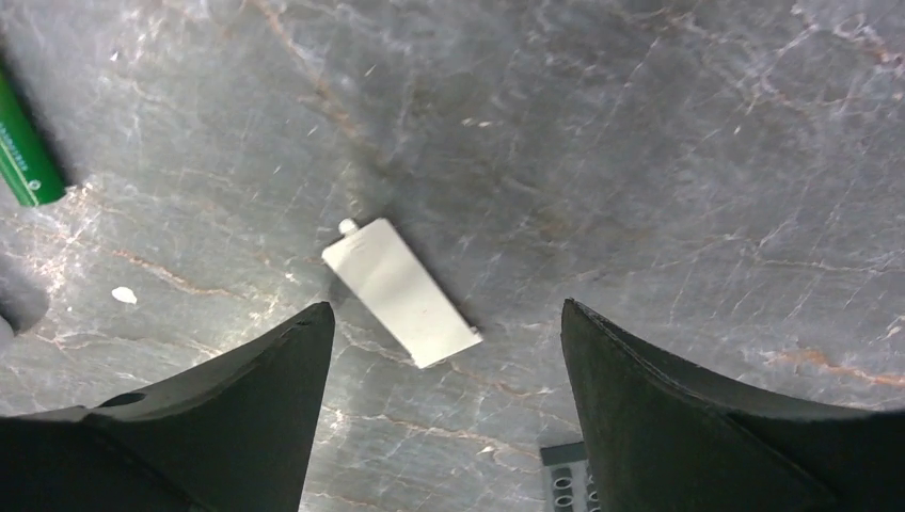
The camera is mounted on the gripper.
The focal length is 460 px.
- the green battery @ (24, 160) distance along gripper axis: 1 cm
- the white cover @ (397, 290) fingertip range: 2 cm
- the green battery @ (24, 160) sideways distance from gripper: 11 cm left
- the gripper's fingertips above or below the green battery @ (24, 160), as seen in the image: below
